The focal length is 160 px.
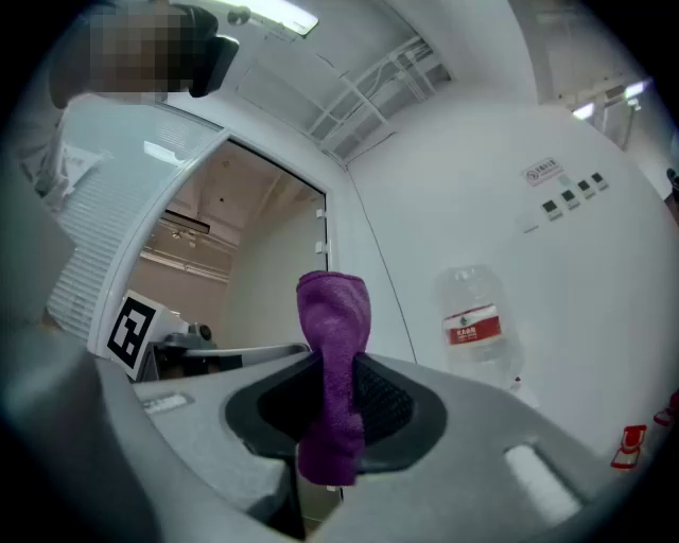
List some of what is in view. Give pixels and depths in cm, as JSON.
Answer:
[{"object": "purple cloth", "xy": [333, 317], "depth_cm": 10.6}, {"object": "red-labelled bottle", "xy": [481, 325], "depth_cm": 39.1}]

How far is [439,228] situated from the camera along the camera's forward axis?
2.694 ft

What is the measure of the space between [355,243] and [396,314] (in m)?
0.650

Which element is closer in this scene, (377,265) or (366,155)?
(377,265)

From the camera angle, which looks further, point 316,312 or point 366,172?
point 366,172

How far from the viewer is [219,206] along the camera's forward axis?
251.4 cm

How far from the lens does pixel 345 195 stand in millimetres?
1513

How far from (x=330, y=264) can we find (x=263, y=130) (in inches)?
51.63

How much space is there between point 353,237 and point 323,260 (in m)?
0.411

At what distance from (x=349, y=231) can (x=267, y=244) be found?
681mm

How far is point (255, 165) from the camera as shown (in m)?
1.968

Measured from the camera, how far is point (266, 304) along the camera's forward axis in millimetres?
1002

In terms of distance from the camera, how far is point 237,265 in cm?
126.8

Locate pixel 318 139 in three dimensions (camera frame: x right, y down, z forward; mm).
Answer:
(-268, -1622, 1643)

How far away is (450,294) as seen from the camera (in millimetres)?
504

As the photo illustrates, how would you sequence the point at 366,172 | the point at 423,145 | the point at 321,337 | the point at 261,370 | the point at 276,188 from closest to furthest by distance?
the point at 261,370 → the point at 321,337 → the point at 423,145 → the point at 366,172 → the point at 276,188

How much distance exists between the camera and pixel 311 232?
3.802ft

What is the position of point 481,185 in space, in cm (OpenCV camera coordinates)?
(80.1, -48.9, 67.2)
